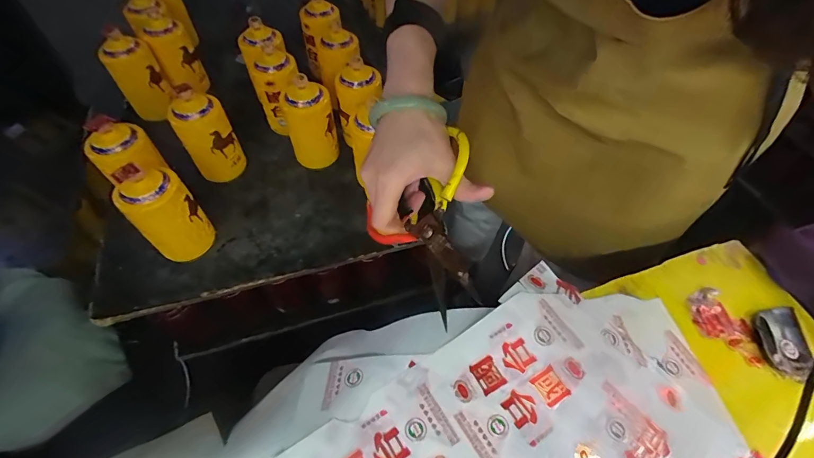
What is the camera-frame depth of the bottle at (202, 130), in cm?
71.3
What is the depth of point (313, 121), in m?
0.69
